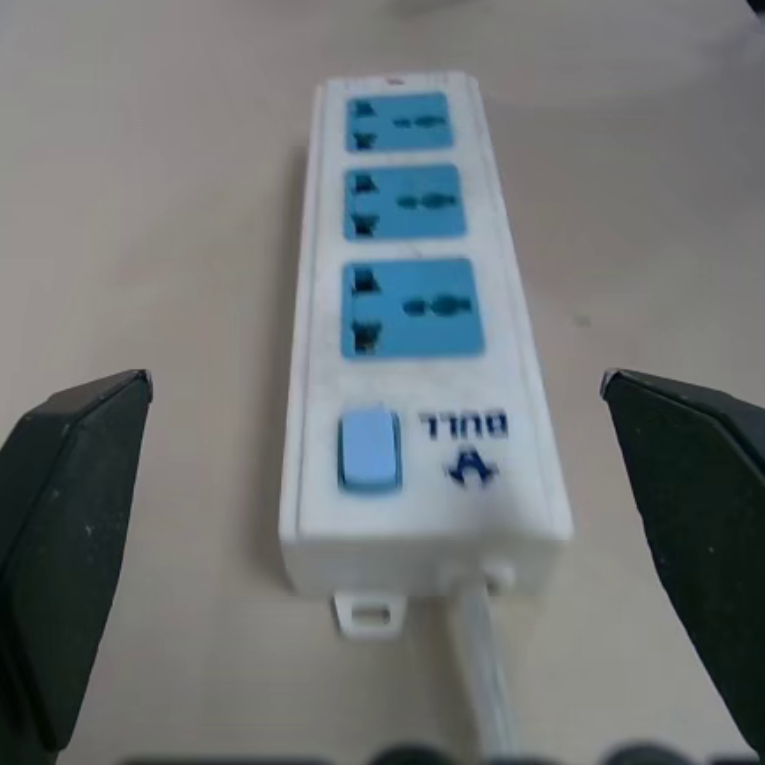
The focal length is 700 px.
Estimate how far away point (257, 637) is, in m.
0.15
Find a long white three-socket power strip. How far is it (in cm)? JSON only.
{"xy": [424, 482], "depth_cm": 13.7}
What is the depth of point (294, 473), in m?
0.14
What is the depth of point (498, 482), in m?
0.14
